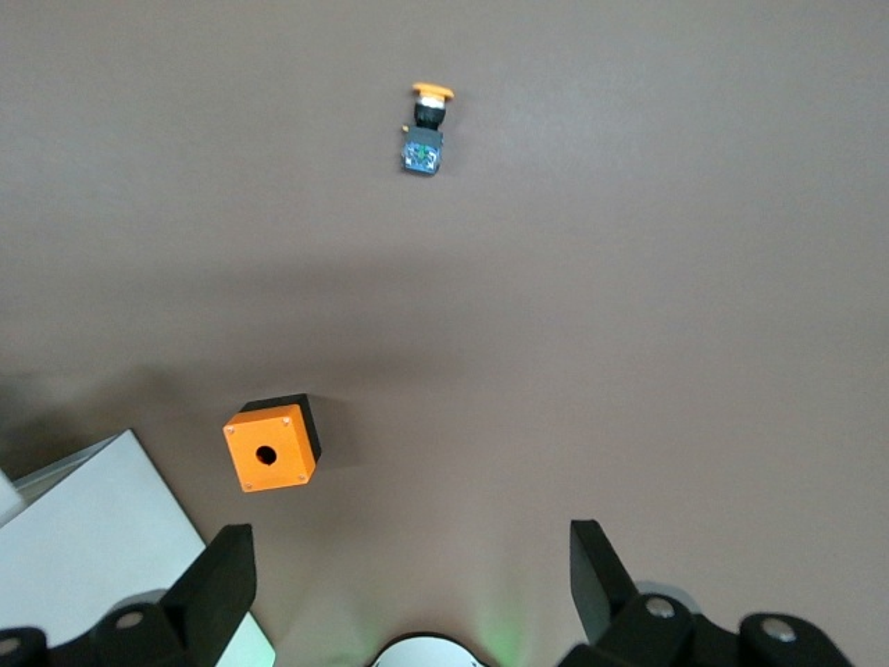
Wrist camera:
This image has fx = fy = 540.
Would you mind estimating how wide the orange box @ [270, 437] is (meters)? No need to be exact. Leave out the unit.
0.09

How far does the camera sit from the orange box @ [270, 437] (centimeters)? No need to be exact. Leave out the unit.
54

